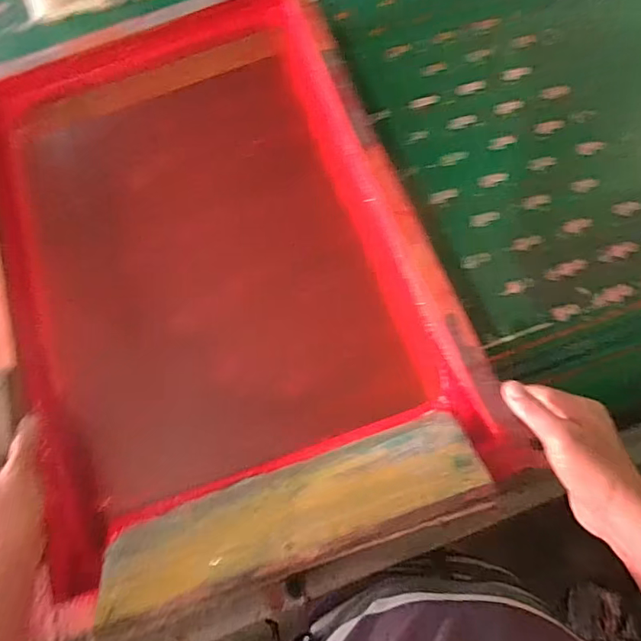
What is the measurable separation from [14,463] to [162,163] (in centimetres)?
39.4

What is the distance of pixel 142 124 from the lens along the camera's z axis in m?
0.621

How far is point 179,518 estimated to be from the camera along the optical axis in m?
0.509

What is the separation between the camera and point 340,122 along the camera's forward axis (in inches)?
22.85

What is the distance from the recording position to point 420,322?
1.837 ft

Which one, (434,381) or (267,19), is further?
(267,19)

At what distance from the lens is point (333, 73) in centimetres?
58.5

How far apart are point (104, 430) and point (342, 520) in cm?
30.2

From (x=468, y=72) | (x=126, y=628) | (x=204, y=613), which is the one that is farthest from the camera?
(x=468, y=72)

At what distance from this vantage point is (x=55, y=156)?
0.615 meters

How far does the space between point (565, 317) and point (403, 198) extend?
0.258 m

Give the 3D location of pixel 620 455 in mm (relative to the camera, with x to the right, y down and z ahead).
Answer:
(250, 109, 421)

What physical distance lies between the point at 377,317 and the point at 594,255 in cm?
31.6

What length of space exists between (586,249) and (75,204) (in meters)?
0.689

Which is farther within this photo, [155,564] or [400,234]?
[400,234]

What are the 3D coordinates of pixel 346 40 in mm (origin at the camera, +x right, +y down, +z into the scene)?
(42, -462, 722)

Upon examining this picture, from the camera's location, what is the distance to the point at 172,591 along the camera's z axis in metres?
0.461

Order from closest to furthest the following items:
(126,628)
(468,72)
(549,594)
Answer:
(126,628)
(468,72)
(549,594)

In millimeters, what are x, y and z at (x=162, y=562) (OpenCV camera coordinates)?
(-155, 231, 483)

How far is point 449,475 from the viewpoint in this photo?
46.8cm

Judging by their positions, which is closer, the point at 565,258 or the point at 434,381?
the point at 434,381

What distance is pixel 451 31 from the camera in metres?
0.713

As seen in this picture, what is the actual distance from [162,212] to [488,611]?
0.541 meters
